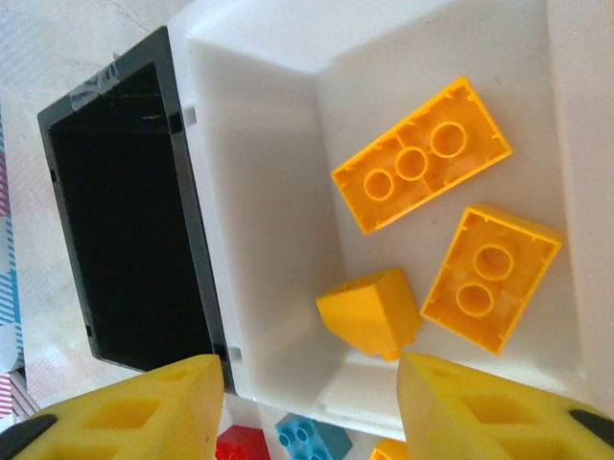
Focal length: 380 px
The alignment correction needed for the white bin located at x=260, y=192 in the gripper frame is 2 cm to the left and 2 cm up.
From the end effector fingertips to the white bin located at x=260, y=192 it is 8 cm.
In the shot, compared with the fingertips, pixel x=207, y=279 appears higher.
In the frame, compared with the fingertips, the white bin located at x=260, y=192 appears higher.
